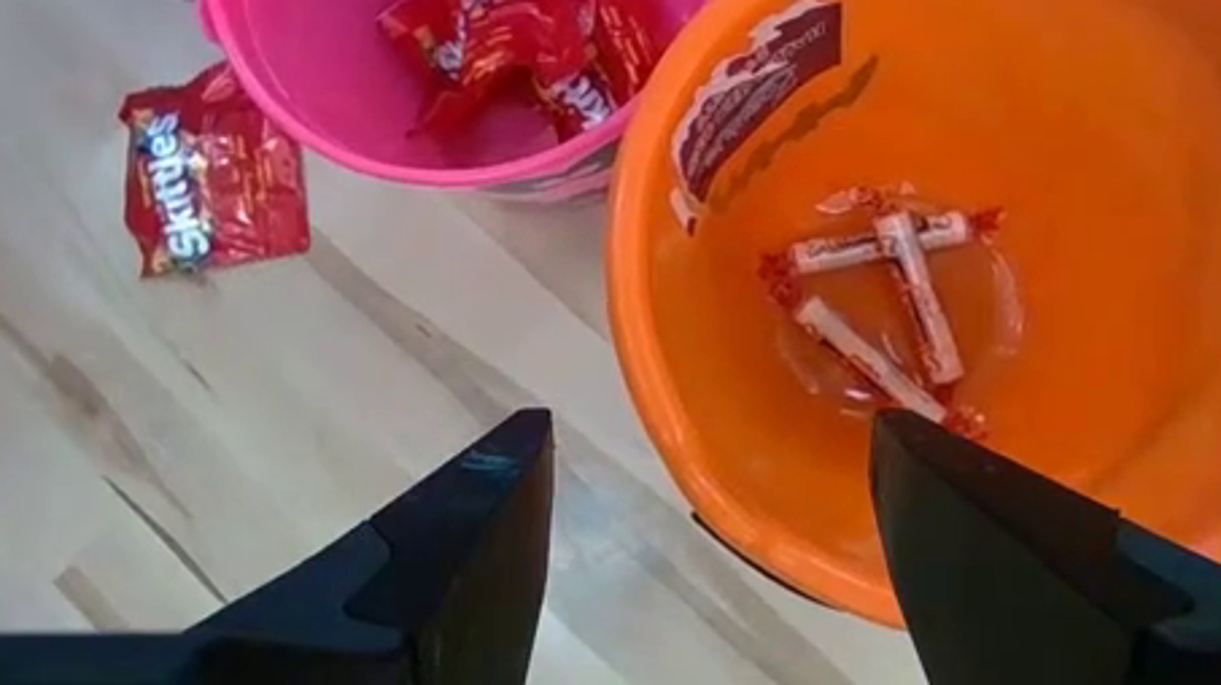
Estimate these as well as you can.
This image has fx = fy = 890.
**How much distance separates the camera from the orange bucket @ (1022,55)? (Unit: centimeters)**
Estimated at 24cm.

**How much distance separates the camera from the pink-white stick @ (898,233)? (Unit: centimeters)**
Estimated at 30cm.

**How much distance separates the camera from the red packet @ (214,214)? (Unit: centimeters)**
Estimated at 35cm.

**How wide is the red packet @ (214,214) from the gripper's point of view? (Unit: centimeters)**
It's about 7cm across.

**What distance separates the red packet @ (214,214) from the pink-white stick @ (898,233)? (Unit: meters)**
About 0.26m, straight-line.

